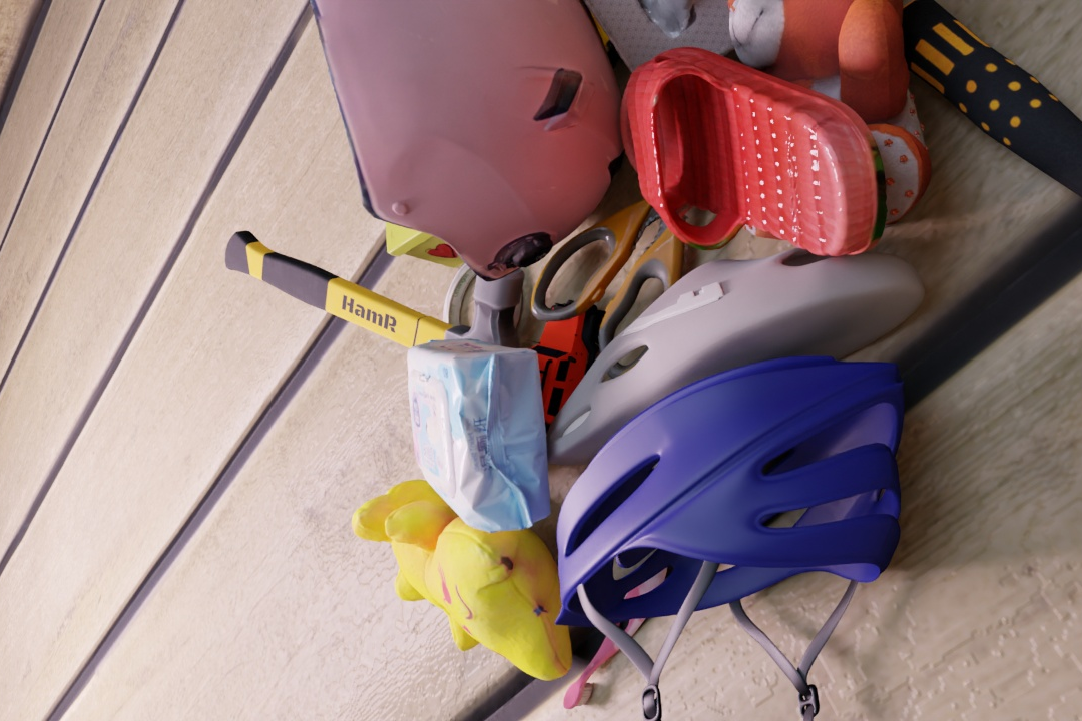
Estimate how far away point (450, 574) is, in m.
0.640
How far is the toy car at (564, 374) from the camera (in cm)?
67.5
